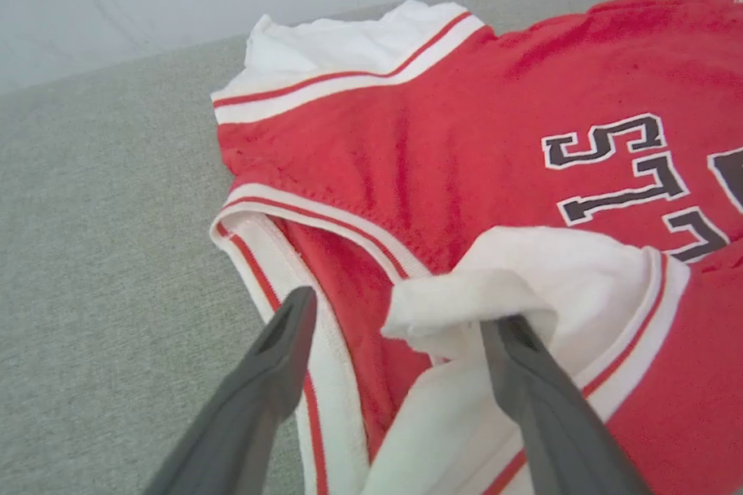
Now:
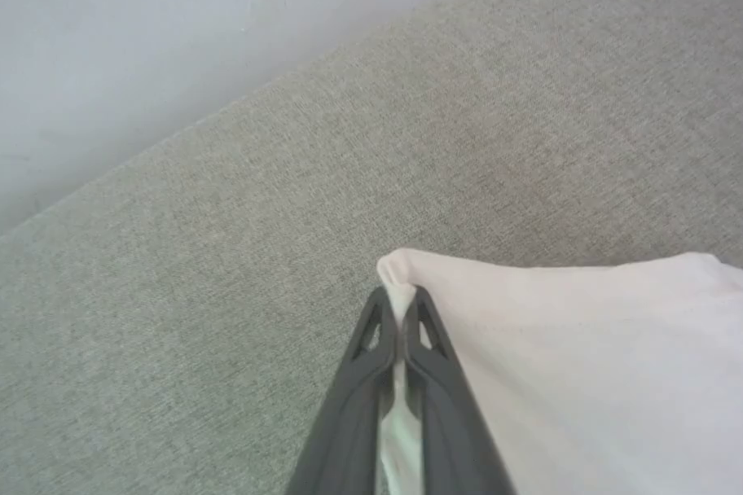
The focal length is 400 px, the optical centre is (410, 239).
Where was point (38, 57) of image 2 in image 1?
out of view
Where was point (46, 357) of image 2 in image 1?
[195, 78]
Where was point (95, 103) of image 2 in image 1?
[223, 30]
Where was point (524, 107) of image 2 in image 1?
[487, 8]
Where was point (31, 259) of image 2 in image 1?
[193, 47]
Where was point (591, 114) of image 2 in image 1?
[524, 12]
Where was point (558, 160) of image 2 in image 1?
[503, 26]
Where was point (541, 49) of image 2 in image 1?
out of view
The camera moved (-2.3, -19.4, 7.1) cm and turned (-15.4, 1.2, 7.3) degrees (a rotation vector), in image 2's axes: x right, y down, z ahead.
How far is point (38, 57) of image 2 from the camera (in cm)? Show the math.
Match in image 1: out of view, so can't triangulate
Depth ≈ 21.1 cm
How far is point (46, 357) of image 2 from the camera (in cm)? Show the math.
Match in image 1: (195, 78)
Lens distortion: too large to triangulate
Depth ≈ 14.6 cm
